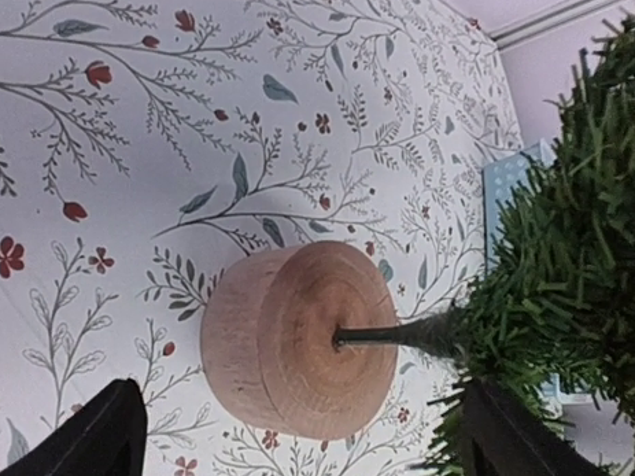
My fingers reach the tree at x=612, y=292 once I move 9.3 centimeters right, 0.4 centimeters up and 2.7 centimeters forward.
